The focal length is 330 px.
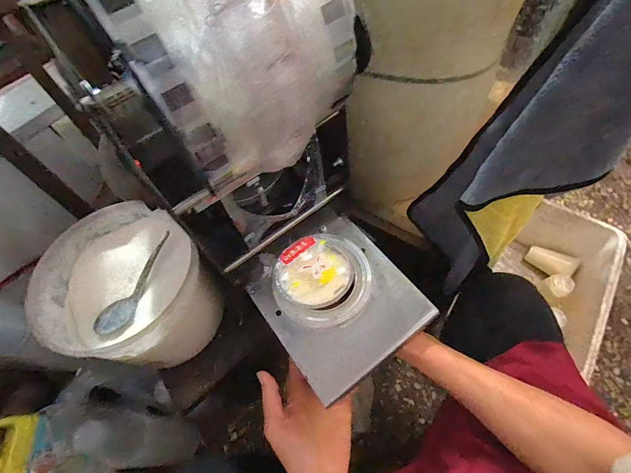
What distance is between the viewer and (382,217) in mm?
701

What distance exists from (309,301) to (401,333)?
0.12 m

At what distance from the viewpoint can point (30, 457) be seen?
692 millimetres

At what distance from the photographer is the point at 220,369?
1.755 ft

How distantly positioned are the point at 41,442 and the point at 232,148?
879 millimetres

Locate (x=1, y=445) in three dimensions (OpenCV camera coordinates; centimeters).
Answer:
(-64.5, 43.0, 68.5)

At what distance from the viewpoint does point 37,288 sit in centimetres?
42.6

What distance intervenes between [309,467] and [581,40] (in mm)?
461

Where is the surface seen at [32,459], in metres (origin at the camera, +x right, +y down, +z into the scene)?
(-0.589, 0.465, 0.694)

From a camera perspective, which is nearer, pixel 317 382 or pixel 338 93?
pixel 338 93

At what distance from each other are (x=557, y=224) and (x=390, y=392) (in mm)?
630

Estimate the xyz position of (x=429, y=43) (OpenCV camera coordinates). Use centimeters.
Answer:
(16.0, -27.0, 46.8)

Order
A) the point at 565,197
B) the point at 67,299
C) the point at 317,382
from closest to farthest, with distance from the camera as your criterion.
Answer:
the point at 317,382, the point at 67,299, the point at 565,197

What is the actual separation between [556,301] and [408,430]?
48.8cm

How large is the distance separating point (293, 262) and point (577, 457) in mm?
351

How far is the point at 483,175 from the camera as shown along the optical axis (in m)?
0.36

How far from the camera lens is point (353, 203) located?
69.7 cm

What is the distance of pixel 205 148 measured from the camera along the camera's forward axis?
0.20 meters

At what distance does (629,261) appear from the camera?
0.98 meters

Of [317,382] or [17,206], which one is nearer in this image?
[317,382]

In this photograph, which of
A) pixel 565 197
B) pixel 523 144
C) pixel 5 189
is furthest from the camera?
pixel 565 197

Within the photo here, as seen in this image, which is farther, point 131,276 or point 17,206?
point 17,206

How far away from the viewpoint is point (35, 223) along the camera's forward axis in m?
0.66
